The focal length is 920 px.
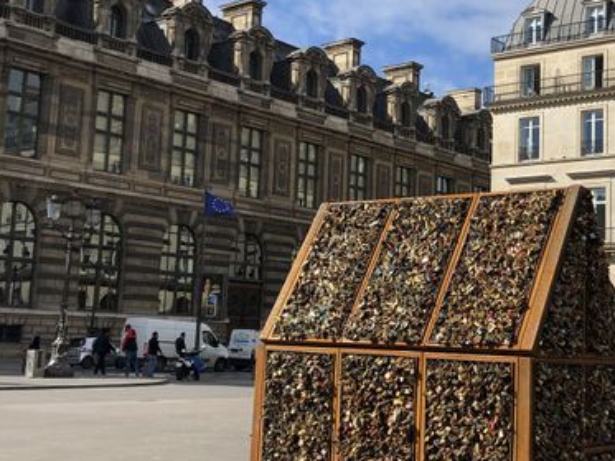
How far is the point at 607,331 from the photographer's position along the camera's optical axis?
7618 mm

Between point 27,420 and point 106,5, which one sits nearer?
point 27,420

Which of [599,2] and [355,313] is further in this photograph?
[599,2]

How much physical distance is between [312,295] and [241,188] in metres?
43.9

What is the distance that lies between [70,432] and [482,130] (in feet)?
193

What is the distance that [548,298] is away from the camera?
269 inches

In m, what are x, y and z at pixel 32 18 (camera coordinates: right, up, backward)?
(-12.29, 9.54, -43.04)

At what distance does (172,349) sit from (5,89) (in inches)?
534

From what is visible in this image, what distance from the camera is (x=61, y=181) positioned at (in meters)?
43.4

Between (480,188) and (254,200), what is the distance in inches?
913

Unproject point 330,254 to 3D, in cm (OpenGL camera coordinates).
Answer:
(22, -22, -866)

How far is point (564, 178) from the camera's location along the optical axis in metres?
43.2

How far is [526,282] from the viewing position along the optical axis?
23.2 ft

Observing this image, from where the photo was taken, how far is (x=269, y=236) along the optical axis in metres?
53.2

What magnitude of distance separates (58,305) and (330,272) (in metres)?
36.4

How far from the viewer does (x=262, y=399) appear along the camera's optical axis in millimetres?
8294

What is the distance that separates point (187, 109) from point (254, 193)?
6382mm

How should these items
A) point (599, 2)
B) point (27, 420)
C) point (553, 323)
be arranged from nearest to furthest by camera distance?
point (553, 323) < point (27, 420) < point (599, 2)

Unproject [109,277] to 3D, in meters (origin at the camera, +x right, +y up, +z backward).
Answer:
(-9.35, -2.24, -45.38)

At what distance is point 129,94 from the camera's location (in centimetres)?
4679

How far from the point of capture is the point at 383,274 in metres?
8.08

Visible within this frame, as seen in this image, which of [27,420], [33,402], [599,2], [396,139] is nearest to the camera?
[27,420]

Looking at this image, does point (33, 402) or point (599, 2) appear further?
point (599, 2)
